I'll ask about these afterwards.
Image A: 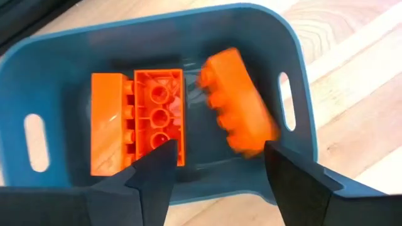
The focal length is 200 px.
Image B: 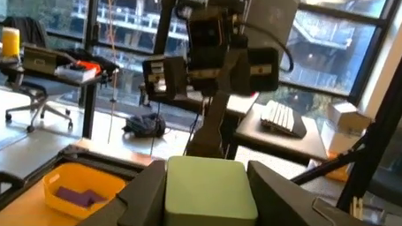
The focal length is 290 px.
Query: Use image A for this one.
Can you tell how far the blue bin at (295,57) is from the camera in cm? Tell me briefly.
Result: It's about 11.2 cm away.
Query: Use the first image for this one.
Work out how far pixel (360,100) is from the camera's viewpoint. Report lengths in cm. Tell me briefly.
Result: Close to 17.3 cm.
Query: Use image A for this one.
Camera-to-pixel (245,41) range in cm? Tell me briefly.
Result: 13.7 cm, roughly.
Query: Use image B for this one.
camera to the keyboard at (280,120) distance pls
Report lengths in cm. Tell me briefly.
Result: Somewhere near 130.2 cm.
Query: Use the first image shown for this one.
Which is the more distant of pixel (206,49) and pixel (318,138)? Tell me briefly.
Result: Pixel (318,138) is the more distant one.
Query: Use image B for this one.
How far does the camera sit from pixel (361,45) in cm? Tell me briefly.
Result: It's roughly 339.6 cm from the lens.
